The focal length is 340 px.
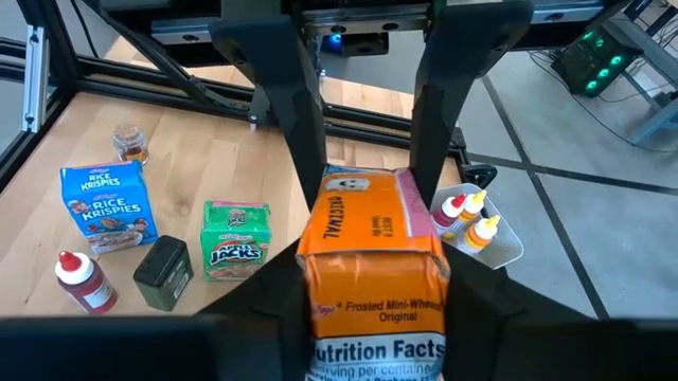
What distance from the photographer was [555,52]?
332.4cm

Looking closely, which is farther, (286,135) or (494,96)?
(494,96)

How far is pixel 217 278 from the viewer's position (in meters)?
0.44

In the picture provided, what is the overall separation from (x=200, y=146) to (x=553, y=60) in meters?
3.79

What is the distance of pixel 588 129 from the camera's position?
9.030 feet

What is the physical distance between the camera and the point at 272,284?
0.07 metres

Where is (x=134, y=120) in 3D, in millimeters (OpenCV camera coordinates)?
(-342, -114, 574)

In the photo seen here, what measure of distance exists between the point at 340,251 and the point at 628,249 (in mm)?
2599

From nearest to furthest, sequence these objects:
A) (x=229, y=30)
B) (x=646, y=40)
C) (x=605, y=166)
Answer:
(x=229, y=30), (x=605, y=166), (x=646, y=40)

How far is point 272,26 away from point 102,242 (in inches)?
16.65

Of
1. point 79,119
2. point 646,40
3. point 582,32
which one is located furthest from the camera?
point 646,40

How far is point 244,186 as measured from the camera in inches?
21.60

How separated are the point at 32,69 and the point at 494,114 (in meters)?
2.60

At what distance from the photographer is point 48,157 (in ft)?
1.62

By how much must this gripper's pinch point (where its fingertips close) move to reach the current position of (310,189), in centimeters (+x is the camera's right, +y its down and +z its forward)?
(-2.0, -1.8, 1.8)

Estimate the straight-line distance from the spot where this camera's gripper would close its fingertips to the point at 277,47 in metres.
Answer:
0.07

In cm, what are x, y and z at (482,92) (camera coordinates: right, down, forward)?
(112.8, -74.2, 266.2)

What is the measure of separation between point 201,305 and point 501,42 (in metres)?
0.43

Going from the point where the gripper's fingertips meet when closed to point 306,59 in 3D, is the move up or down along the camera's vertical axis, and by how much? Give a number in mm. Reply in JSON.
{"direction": "up", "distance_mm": 65}

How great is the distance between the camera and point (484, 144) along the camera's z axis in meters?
2.26

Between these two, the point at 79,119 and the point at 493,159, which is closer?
the point at 79,119

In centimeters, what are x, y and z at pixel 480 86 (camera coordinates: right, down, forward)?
(113.9, -81.1, 272.6)

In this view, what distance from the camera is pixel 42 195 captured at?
1.506 feet

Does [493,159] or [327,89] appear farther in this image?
[493,159]

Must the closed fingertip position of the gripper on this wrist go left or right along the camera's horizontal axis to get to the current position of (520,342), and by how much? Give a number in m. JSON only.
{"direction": "right", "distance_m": 0.019}

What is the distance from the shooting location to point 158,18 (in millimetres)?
133

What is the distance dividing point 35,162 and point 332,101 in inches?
19.98
